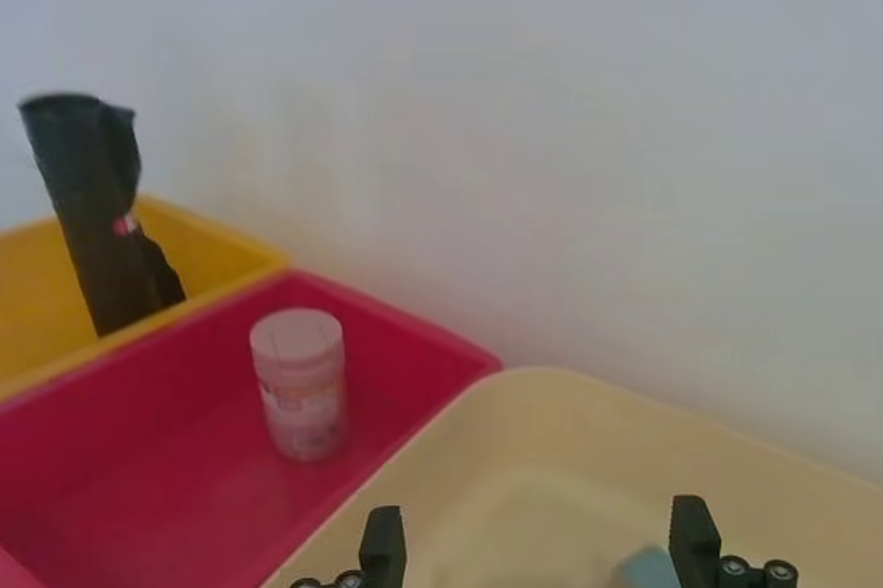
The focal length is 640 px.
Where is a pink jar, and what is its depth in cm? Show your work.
Position in the image: (298, 341)
Edges: (294, 308), (304, 460)
Size in pixels = sqrt((304 - 294)^2 + (460 - 308)^2) = 152 px
Real size ≈ 8.8 cm
Depth = focal length * real size / size in pixels = 640 * 8.8 / 152 = 37.1 cm
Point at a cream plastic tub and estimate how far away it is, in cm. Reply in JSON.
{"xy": [547, 474], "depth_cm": 38.2}
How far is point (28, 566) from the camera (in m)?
0.308
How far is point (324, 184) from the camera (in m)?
0.464
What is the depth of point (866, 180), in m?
0.288
